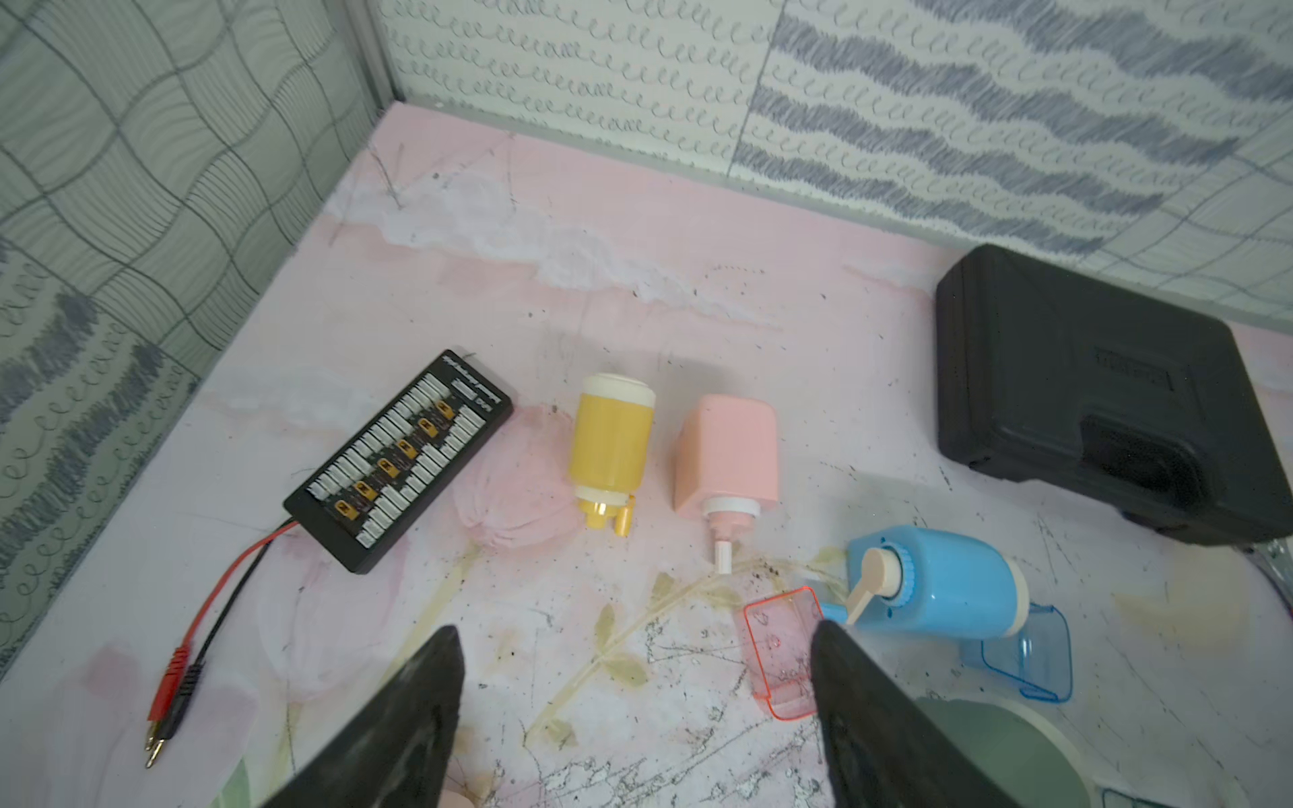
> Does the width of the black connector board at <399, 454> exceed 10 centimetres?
nope
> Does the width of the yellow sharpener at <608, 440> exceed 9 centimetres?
nope
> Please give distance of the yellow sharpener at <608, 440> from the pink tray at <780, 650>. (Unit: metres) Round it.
~0.18 metres
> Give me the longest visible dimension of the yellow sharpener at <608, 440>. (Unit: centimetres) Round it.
~9 centimetres
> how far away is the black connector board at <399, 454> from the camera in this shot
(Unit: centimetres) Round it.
~31 centimetres
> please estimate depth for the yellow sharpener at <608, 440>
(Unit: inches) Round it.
~10 inches
